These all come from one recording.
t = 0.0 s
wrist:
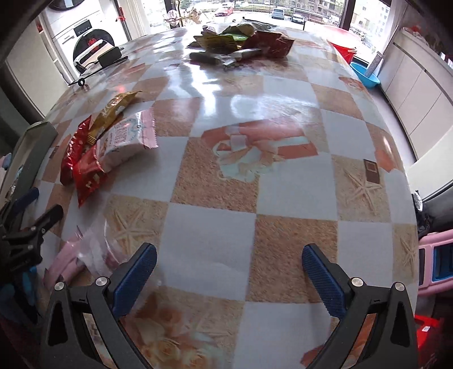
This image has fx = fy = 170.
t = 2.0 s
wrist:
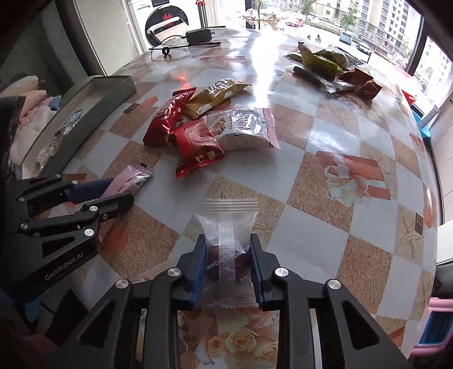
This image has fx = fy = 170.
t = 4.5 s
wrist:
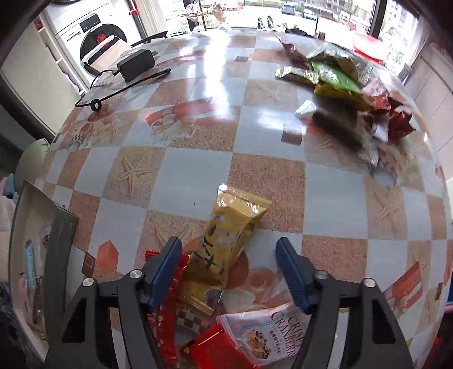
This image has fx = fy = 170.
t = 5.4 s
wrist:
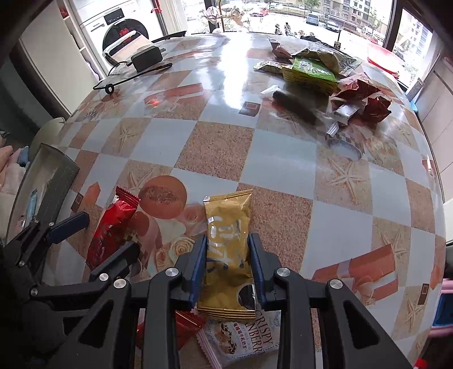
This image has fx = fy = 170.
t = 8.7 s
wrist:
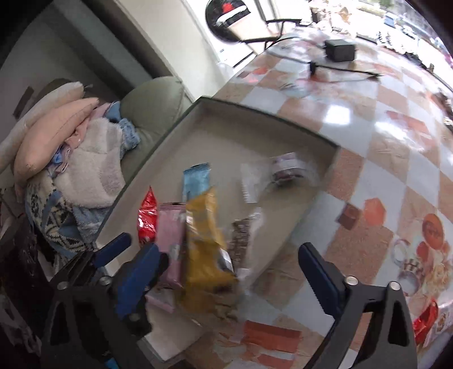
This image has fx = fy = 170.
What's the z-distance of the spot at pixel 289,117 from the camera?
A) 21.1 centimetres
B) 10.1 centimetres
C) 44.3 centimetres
A)
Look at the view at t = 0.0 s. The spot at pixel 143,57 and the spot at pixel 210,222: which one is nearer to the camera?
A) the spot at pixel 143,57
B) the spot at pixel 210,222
B)
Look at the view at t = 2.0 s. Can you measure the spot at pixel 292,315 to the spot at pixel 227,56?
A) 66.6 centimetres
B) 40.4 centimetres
B)
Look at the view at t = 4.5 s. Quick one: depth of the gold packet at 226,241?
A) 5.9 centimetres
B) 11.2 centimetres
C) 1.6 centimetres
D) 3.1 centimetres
B)
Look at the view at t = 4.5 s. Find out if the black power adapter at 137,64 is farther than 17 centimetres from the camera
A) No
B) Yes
B)
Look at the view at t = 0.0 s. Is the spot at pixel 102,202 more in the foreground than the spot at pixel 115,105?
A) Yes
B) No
A)
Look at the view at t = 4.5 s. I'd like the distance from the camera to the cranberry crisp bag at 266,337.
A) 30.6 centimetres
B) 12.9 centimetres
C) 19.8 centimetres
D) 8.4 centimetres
D)
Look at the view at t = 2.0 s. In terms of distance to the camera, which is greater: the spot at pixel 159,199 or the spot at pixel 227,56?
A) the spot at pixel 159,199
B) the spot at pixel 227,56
B)
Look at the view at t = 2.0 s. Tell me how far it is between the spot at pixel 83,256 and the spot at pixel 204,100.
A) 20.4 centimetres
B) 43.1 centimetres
A)
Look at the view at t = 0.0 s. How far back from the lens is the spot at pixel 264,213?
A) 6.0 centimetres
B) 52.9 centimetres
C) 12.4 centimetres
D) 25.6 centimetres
C)
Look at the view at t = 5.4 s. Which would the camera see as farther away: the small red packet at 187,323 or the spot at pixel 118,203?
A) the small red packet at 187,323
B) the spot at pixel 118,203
B)
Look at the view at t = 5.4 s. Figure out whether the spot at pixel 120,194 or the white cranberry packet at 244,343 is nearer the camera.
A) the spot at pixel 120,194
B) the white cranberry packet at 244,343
B)
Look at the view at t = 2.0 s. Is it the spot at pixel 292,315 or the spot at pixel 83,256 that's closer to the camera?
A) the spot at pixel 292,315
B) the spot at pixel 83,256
A)
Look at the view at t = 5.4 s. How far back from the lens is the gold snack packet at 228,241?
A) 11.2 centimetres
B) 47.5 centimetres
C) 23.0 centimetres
A)
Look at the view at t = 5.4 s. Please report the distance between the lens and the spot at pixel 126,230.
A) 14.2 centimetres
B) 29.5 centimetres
A)
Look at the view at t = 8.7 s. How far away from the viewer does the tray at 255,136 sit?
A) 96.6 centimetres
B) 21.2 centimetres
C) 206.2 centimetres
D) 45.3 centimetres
B)
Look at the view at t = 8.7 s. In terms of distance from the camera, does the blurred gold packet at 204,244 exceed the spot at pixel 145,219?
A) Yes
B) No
B)
